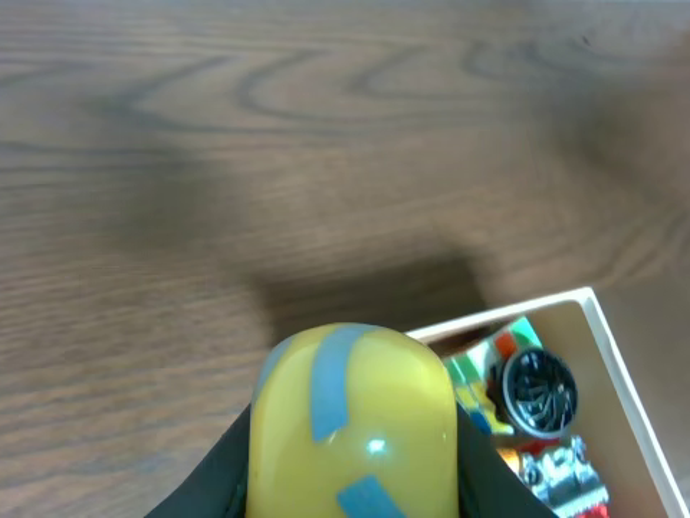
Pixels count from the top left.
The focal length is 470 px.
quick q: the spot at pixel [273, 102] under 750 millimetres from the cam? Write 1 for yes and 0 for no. 1
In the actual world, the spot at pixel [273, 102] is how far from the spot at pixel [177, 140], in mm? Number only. 87
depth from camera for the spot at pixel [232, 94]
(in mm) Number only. 376
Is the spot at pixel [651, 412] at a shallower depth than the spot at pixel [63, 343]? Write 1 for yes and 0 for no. 0
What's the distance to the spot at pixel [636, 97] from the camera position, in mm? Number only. 551
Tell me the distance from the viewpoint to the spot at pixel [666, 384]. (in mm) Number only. 414
